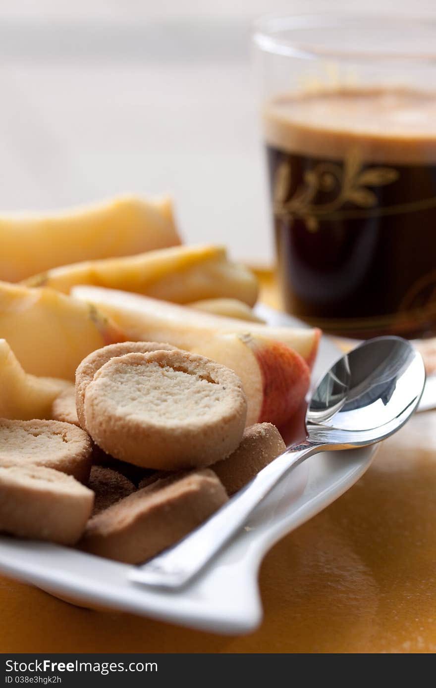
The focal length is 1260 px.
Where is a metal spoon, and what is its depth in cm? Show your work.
Pixel: (330, 425)
Opposite edges: (146, 584), (414, 351)
Apparent size = sqrt((414 - 146)^2 + (584 - 351)^2) = 355 px
Actual size ≈ 10.0 cm
Distance = focal length * actual size / apparent size = 1260 * 10.0 / 355 = 35.5 cm
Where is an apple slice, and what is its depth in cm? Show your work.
Pixel: (187, 323)
Opposite edges: (71, 292), (317, 346)
Apparent size = sqrt((317 - 71)^2 + (346 - 292)^2) = 252 px
Actual size ≈ 7.8 cm
Distance = focal length * actual size / apparent size = 1260 * 7.8 / 252 = 39.0 cm
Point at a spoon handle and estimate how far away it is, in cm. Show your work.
Pixel: (218, 526)
Opposite edges: (151, 585), (311, 442)
Apparent size = sqrt((311 - 151)^2 + (585 - 442)^2) = 215 px
Actual size ≈ 4.9 cm
Distance = focal length * actual size / apparent size = 1260 * 4.9 / 215 = 28.7 cm
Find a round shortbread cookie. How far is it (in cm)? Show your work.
Pixel: (166, 410)
Opposite edges: (84, 403), (245, 414)
Apparent size = sqrt((245 - 84)^2 + (414 - 403)^2) = 161 px
Actual size ≈ 3.9 cm
Distance = focal length * actual size / apparent size = 1260 * 3.9 / 161 = 30.5 cm
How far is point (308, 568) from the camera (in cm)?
34.6
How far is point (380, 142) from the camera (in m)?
0.475
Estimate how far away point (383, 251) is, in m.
0.497
